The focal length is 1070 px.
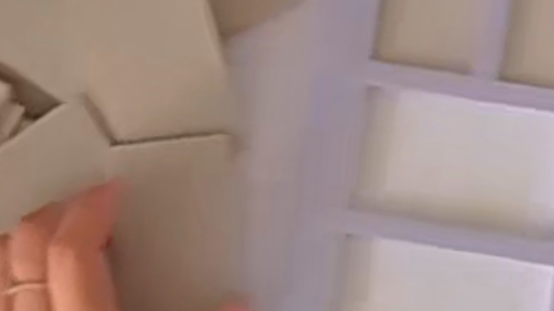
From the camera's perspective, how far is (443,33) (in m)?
0.466

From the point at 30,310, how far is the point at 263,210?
106 millimetres

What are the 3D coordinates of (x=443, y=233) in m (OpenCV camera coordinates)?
(0.071, 0.033, 0.460)

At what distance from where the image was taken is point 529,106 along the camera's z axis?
46.3 cm

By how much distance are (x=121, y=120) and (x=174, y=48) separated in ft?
0.125

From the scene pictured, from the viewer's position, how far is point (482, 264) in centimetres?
45.7

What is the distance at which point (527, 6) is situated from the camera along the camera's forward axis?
46.9cm

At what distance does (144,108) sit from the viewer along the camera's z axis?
449 millimetres

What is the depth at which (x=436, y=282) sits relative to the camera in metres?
0.458

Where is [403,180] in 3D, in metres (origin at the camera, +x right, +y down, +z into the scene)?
(0.054, 0.011, 0.462)

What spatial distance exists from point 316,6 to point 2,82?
0.451 feet

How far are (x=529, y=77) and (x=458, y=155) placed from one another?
4.7cm

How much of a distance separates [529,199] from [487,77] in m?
0.055

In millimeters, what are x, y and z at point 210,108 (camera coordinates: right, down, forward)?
(-28, -20, 453)

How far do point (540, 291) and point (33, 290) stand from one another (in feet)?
0.685

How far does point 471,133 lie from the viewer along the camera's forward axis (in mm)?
463

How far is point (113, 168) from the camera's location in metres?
0.452

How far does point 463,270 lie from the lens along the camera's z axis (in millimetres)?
457
